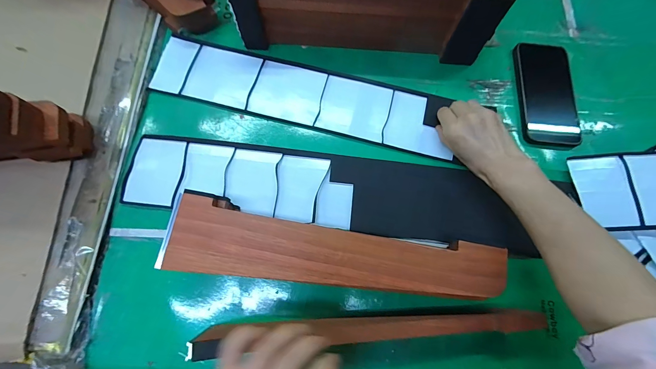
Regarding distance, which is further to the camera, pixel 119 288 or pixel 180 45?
pixel 180 45

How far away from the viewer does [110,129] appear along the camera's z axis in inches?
15.78

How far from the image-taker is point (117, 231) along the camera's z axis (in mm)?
358

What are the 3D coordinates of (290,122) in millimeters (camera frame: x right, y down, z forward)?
(-53, -87, 402)

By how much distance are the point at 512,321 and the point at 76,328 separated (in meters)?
0.47

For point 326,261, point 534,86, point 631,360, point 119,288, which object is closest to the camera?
point 631,360

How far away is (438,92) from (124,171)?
1.469ft

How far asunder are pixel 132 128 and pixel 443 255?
0.43 m

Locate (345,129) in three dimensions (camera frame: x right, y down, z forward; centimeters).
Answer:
(2.4, -7.7, 40.4)

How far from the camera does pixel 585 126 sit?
0.42 m

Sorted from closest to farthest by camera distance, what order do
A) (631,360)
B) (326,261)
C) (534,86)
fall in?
(631,360), (326,261), (534,86)

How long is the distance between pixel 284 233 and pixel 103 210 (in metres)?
0.24

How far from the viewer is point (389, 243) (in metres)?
0.30

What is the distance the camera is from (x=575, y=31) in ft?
1.53

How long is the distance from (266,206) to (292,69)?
0.21 metres

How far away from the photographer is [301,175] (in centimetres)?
37.4

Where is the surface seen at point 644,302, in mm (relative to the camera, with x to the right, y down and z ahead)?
(222, 82, 202)

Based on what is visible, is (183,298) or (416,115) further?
(416,115)

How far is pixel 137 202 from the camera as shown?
370 mm

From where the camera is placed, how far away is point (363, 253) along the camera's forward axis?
29.5cm

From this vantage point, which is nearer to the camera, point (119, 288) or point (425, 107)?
point (119, 288)

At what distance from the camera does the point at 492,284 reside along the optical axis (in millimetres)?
293

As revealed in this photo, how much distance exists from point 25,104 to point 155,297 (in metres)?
0.25
